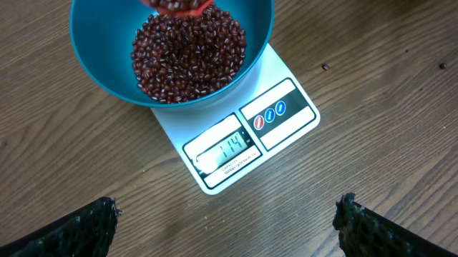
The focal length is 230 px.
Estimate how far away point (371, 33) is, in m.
0.290
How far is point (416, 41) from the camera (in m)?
0.285
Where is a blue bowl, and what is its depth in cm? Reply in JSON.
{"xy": [105, 20], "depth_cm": 21.7}
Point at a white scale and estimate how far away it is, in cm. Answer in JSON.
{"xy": [227, 135], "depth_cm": 25.1}
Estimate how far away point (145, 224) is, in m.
0.253
